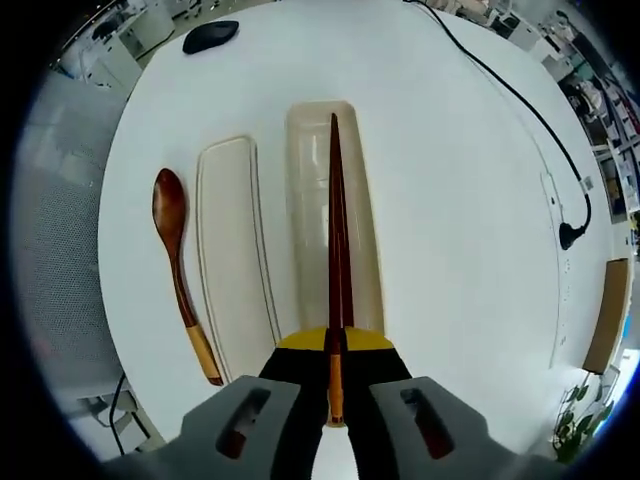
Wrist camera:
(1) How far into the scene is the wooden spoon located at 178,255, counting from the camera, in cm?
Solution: 13.9 cm.
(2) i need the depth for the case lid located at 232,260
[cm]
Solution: 14.2 cm.
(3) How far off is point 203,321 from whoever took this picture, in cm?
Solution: 13.5 cm.
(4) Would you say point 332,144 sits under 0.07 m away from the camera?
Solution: No.
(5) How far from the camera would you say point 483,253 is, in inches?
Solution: 5.9 in.
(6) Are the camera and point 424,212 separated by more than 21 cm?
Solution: No.
